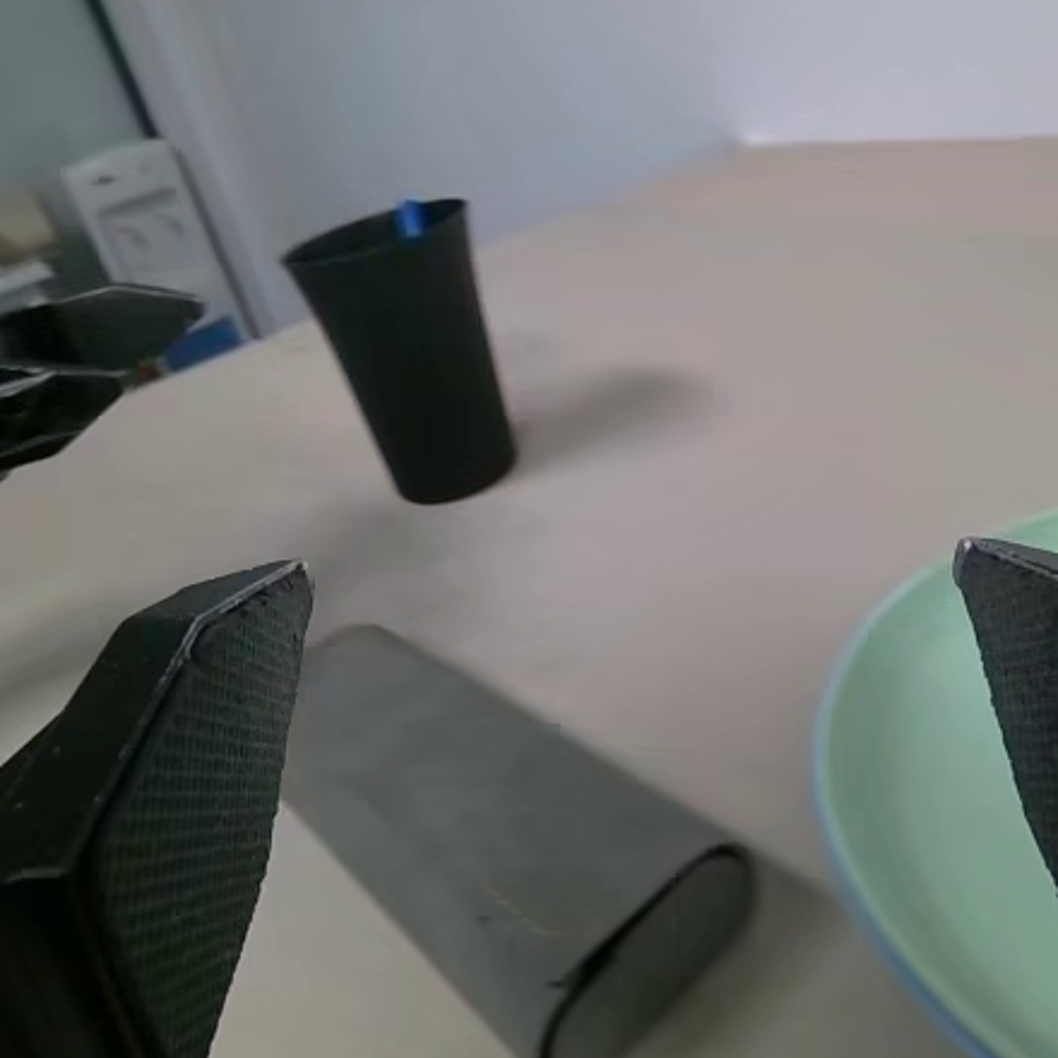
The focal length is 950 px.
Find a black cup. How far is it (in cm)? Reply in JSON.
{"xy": [441, 412], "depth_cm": 41.5}
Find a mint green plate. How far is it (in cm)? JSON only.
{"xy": [936, 857], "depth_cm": 19.8}
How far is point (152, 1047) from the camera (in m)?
0.063
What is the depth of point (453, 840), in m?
0.209
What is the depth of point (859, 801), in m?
0.202
